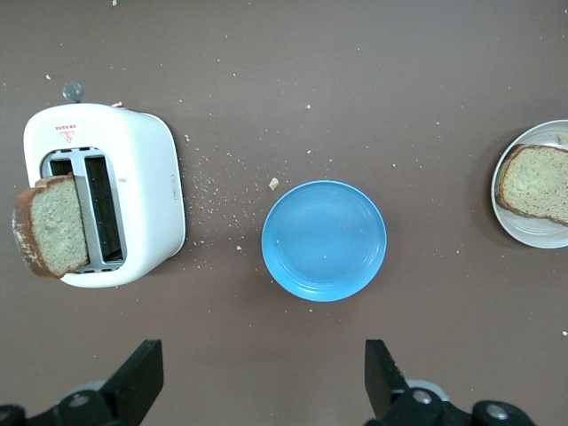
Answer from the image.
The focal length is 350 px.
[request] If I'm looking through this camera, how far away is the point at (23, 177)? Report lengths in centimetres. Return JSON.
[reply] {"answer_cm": 56.0}
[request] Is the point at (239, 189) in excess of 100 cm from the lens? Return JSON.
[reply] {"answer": false}
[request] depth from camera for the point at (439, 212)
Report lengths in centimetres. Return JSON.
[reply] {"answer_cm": 55.7}
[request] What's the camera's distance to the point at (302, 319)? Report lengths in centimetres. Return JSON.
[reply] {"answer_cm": 59.4}
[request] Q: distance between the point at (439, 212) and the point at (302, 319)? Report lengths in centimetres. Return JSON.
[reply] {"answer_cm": 29.1}
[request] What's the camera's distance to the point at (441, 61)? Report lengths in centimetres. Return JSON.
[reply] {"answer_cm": 51.9}
